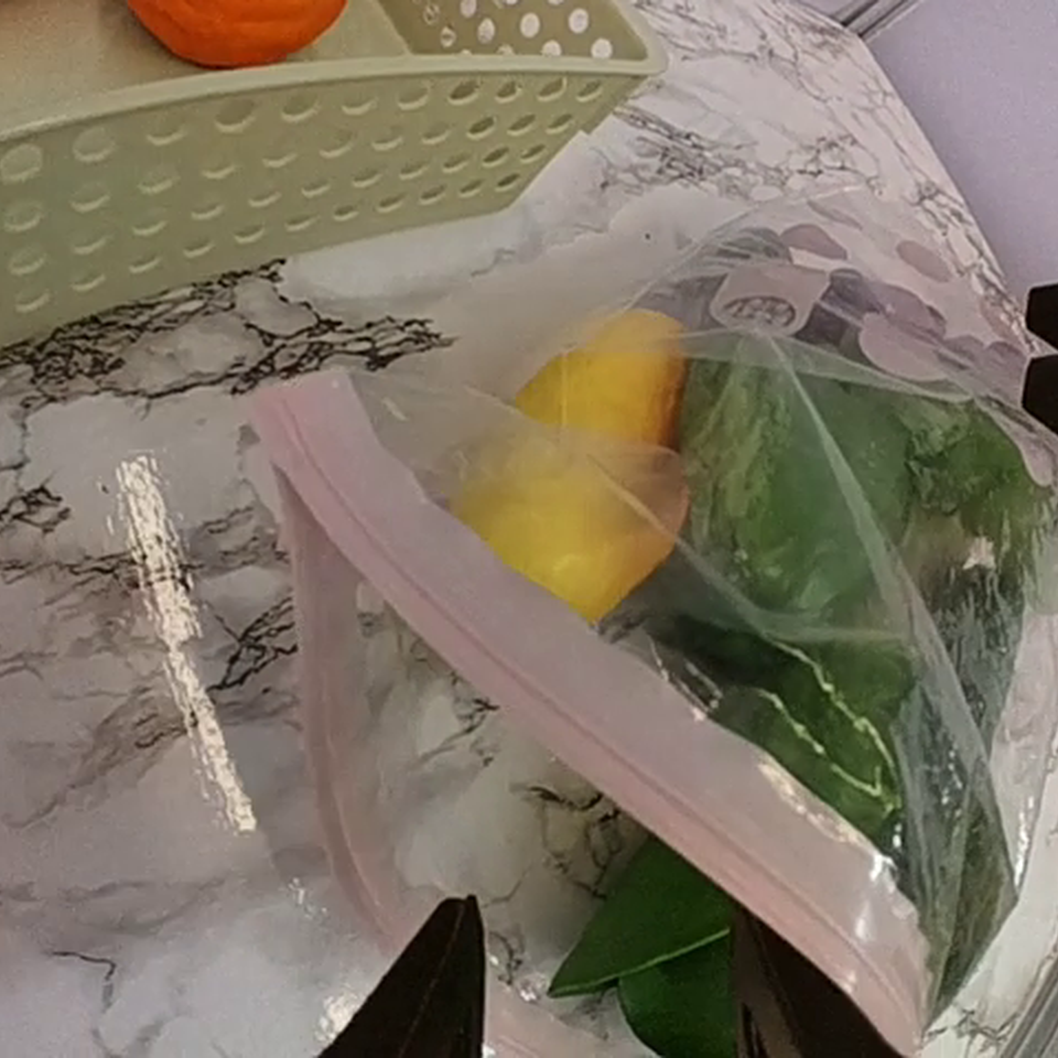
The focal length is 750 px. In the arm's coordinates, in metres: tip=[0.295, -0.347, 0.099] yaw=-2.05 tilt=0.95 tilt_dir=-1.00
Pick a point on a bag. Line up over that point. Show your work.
Bag: pixel (715, 474)
Going straight down, the gripper lands at: (393, 876)
Gap right in the picture ≈ 0.052 m
Gap up in the picture ≈ 0.095 m
Picture right, in the arm's axes = (cos(yaw), sin(yaw)) = (cos(-2.05), sin(-2.05)) = (-0.461, -0.887)
Picture up, in the arm's axes = (-sin(yaw), cos(yaw)) = (0.887, -0.461)
Move = gap right × picture right + gap up × picture up = 0.052 × (-0.461, -0.887) + 0.095 × (0.887, -0.461) = (0.060, -0.090) m
Target = tip + move = (0.295, -0.347) + (0.060, -0.090) = (0.355, -0.437) m
Length of the move = √(0.060² + (-0.090)²) = 0.108 m
Lined up before the move (within 0.02 m)? 0.108 ≥ 0.02, so no
